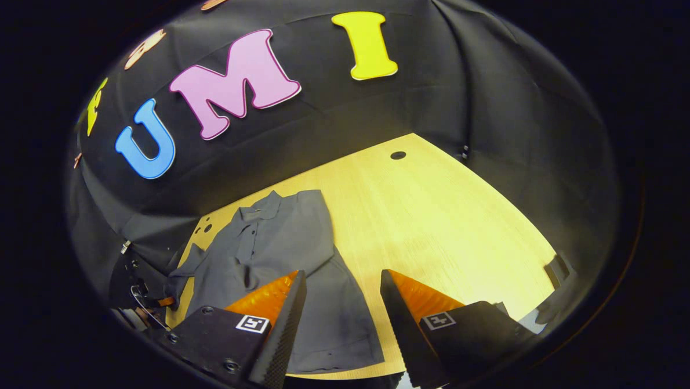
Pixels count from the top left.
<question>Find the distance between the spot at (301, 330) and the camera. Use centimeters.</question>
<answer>Approximately 24.6 cm</answer>
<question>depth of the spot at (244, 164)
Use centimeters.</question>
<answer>Approximately 59.9 cm</answer>
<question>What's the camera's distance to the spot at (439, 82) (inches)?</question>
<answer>Approximately 19.5 in</answer>
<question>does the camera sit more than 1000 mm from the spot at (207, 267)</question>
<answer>No</answer>
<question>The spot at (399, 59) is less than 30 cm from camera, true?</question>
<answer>No</answer>
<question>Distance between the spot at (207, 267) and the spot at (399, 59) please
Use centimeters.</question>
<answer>Approximately 96.6 cm</answer>
